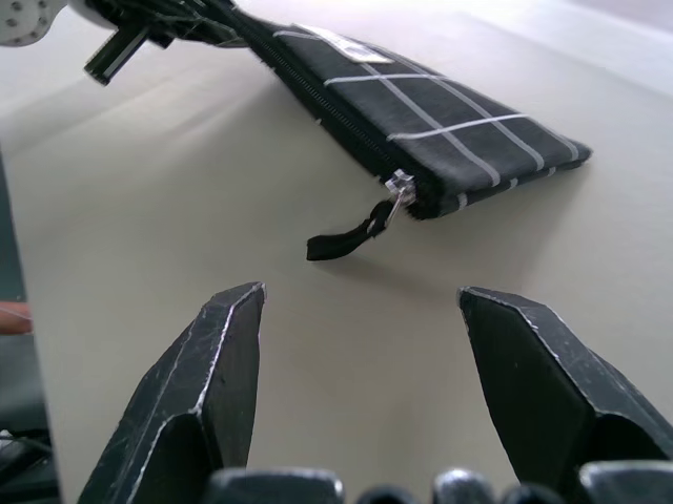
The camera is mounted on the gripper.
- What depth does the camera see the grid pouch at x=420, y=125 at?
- Somewhere near 16.2 cm.
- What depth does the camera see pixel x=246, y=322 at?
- Somewhere near 8.0 cm.
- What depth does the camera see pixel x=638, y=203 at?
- Somewhere near 18.1 cm.
